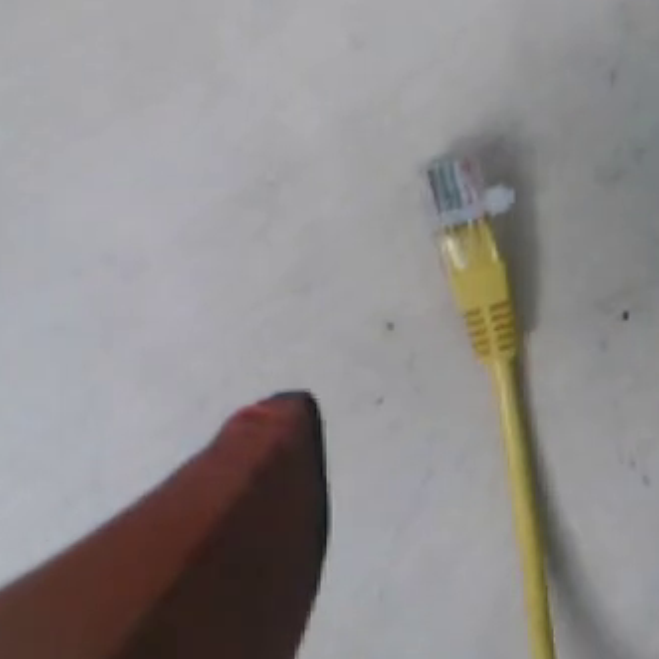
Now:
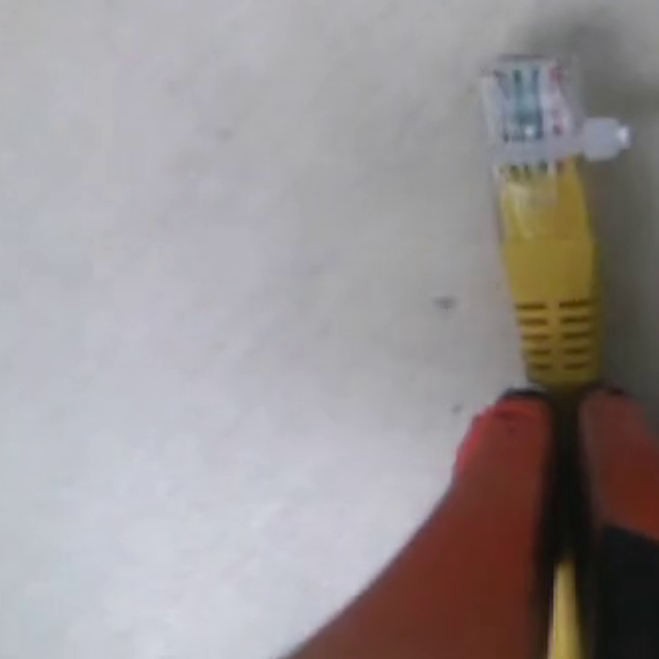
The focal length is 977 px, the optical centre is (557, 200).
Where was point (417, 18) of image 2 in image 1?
[415, 140]
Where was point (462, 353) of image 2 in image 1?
[393, 361]
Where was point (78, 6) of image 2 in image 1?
[189, 80]
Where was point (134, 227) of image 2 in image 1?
[184, 234]
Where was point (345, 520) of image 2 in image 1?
hidden
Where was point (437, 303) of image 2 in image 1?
[385, 325]
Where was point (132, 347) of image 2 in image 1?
[157, 317]
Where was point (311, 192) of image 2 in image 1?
[317, 234]
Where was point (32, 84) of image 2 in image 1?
[139, 123]
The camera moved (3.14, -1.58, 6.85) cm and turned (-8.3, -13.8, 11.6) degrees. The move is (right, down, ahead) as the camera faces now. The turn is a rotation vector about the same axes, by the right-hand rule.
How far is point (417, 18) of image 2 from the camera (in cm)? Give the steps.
In image 1: (415, 140)
Lens distortion: small
Corrected for the turn = (415, 140) rotated by (8.3, 13.8, -11.6) degrees = (626, 3)
Parallax in x = 626 - 417 = 209 px
Pixels from centre = 626 - 557 = 69 px
Depth = (focal length × move right - pixels from centre × move ahead) / parallax = (977 × 3.14 - 69 × 6.85) / 209 = (3067.78 - 472.65) / 209 = 2595.13 / 209 = 12.4 cm
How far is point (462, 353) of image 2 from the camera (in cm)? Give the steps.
In image 1: (393, 361)
Lens distortion: small
Corrected for the turn = (393, 361) rotated by (8.3, 13.8, -11.6) degrees = (650, 223)
Parallax in x = 650 - 462 = 188 px
Pixels from centre = 650 - 557 = 93 px
Depth = (focal length × move right - pixels from centre × move ahead) / parallax = (977 × 3.14 - 93 × 6.85) / 188 = (3067.78 - 637.05) / 188 = 2430.73 / 188 = 12.9 cm
